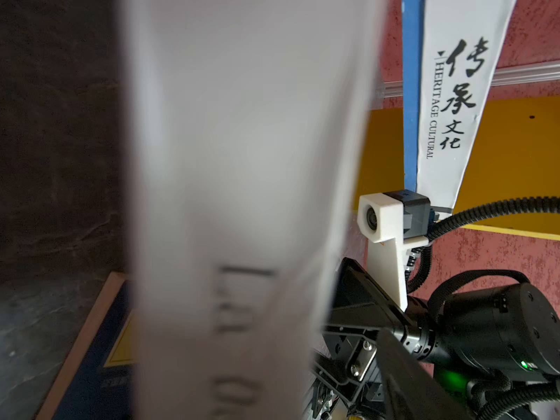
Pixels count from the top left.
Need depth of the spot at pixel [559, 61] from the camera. 561 millimetres
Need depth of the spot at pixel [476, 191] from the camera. 286 millimetres
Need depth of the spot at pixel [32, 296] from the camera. 118 millimetres
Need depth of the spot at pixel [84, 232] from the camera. 131 millimetres
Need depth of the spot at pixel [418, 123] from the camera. 187 millimetres
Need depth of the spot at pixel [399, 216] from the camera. 169 millimetres
